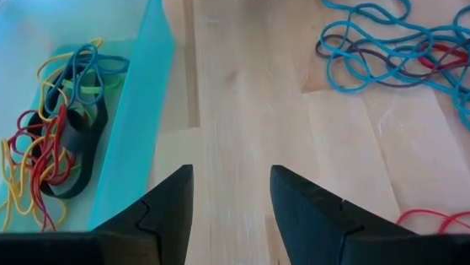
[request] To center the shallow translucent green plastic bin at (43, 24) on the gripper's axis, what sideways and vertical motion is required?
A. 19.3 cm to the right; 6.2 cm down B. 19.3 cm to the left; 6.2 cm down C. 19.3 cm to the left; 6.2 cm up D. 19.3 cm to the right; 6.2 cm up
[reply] C
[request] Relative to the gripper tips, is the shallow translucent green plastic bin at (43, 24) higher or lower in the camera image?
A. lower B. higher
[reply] B
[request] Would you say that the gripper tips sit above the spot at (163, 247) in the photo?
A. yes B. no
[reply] A
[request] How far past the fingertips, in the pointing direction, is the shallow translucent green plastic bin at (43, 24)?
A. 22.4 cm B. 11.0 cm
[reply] A
